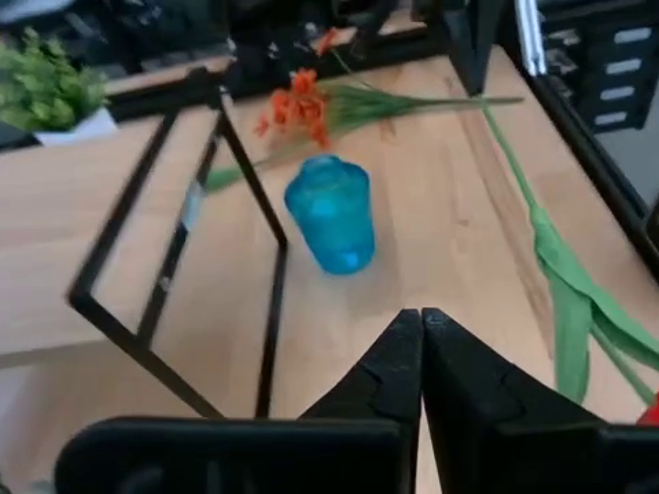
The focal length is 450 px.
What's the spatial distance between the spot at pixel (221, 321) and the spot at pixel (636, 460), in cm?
Roughly 38.4 cm in a straight line.
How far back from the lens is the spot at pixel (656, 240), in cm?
31.4 cm or so.
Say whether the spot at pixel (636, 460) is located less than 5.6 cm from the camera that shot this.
Yes
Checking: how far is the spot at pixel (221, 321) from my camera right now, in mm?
Looks like 395 mm.
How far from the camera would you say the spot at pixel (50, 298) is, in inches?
That's 9.2 in.
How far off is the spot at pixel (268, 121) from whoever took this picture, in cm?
Maybe 61.7 cm.
